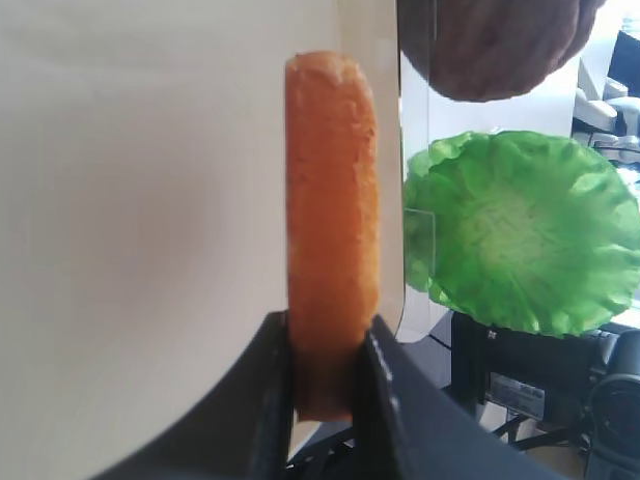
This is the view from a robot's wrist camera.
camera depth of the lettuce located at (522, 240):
28.2 centimeters
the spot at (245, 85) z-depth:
18.6 centimeters
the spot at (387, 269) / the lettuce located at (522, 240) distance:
7.7 centimeters
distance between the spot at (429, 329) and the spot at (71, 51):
31.1 centimeters
